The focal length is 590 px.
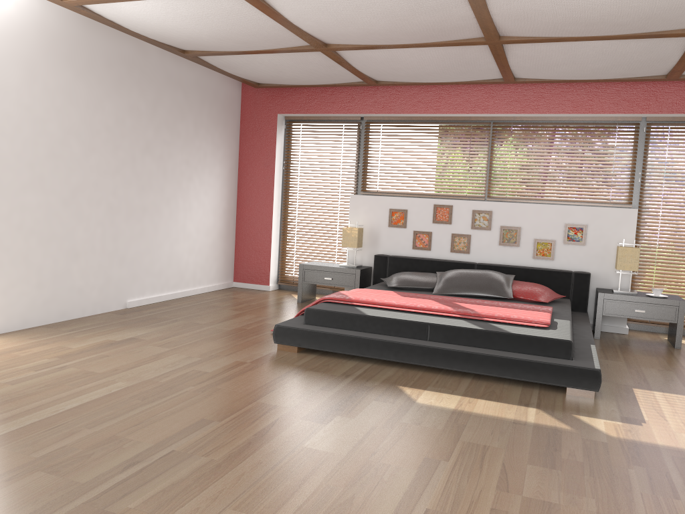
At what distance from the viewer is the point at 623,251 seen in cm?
540

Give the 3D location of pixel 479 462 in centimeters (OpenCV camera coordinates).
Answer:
(59, 89, 256)

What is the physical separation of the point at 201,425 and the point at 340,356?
1585mm

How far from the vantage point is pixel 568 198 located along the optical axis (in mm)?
6133

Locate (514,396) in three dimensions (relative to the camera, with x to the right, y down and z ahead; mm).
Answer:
(1024, 829, 3526)

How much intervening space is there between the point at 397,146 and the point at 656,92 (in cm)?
262

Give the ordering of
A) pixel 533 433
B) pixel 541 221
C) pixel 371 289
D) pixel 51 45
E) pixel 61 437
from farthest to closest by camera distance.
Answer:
pixel 541 221
pixel 371 289
pixel 51 45
pixel 533 433
pixel 61 437

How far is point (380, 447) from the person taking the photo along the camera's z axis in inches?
105

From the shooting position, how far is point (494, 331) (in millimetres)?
3892

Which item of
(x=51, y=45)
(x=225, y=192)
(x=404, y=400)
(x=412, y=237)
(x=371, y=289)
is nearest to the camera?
(x=404, y=400)

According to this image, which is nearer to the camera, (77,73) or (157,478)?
(157,478)

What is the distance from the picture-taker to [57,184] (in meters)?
4.69

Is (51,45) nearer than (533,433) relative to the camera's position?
No

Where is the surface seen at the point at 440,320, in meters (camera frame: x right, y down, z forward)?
(0.68, 0.45, 4.14)

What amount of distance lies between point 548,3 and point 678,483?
105 inches

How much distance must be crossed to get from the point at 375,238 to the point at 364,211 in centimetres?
33

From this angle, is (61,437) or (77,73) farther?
(77,73)

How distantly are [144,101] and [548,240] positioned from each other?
412 centimetres

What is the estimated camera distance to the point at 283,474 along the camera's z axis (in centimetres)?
234

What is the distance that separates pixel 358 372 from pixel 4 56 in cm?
329

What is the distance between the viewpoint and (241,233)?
23.8ft

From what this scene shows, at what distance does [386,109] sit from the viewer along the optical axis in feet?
21.3

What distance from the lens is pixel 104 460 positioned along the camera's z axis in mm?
2376
